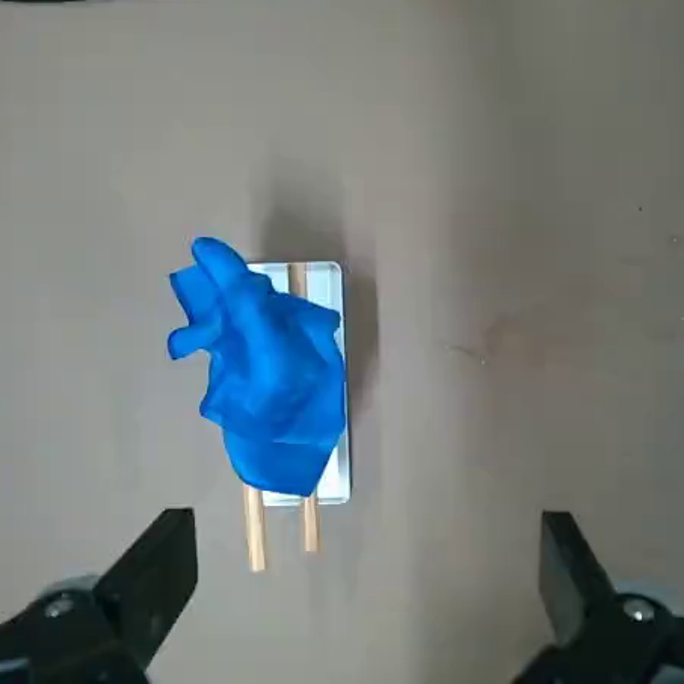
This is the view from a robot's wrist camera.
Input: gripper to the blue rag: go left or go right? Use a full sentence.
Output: Relative to the end effector, the blue rag falls on the left.
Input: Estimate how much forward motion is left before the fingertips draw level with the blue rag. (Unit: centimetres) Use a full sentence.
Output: The gripper's remaining advance to be level with the blue rag is 24.5 cm.
